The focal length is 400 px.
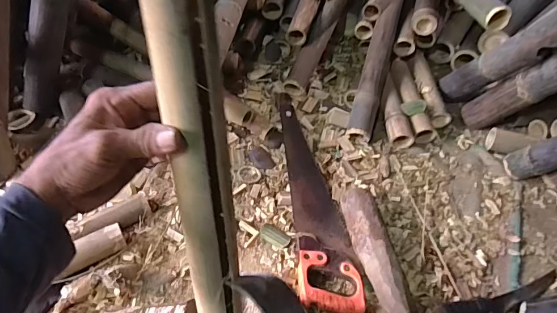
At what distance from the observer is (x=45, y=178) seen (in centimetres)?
30.2

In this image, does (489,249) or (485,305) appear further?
(489,249)

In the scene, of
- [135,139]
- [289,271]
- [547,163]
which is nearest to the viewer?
[135,139]

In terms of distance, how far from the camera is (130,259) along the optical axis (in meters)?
0.725

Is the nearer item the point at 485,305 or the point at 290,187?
the point at 485,305

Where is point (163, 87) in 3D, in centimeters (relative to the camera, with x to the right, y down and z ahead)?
(-8.8, -5.3, 30.4)

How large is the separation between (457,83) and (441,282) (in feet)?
1.674

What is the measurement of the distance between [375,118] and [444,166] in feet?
0.625

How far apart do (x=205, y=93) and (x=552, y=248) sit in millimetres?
825

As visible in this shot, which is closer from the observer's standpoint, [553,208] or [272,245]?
[272,245]

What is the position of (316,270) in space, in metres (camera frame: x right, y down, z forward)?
(0.069, 0.209, 0.747)

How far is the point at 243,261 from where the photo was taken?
0.774 metres

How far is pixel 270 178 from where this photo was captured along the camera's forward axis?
884 millimetres

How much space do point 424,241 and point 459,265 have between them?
0.243 feet

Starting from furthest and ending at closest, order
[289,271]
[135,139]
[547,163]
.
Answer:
[547,163] → [289,271] → [135,139]

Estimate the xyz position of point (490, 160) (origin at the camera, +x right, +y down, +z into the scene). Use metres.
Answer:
(0.492, 0.008, 0.973)

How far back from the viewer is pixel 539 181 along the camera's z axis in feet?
3.061

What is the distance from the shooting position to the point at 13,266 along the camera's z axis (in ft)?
0.944

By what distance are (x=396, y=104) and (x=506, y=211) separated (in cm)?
33.2

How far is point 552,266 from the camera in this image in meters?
0.806

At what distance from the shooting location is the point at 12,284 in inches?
11.39

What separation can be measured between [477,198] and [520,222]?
9.2 cm

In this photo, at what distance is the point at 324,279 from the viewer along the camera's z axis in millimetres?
756
